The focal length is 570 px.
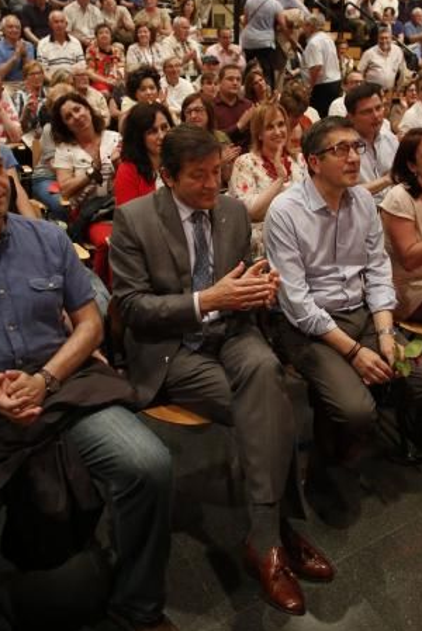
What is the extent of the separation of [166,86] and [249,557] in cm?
468

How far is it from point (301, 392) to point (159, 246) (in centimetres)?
126

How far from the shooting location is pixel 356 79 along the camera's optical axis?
5561mm

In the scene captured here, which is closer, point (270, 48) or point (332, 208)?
point (332, 208)

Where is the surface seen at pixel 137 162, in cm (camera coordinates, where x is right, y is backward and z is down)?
(-35, -266, -74)

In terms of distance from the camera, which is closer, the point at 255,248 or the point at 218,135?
the point at 255,248

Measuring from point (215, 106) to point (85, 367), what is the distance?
3.30 meters

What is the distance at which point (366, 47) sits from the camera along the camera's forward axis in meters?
9.41

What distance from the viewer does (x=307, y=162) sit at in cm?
204

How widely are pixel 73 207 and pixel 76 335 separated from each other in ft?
5.67

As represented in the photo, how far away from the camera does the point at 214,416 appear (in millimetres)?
1776

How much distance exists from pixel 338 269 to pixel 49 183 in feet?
7.01

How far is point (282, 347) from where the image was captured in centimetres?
210

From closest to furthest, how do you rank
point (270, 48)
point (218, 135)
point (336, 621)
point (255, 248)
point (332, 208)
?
1. point (336, 621)
2. point (332, 208)
3. point (255, 248)
4. point (218, 135)
5. point (270, 48)

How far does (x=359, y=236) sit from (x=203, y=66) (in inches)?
177

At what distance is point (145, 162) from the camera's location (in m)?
2.67

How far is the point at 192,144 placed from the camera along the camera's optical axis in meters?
1.68

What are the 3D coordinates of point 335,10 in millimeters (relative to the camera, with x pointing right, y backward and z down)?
(2284, -9746, -5604)

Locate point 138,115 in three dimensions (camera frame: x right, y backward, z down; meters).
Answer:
(-0.34, -2.61, -0.95)

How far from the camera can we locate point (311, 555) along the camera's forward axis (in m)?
1.80

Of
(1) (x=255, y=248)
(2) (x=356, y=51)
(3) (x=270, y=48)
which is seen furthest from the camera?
(2) (x=356, y=51)

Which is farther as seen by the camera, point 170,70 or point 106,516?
point 170,70

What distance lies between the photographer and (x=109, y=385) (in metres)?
1.63
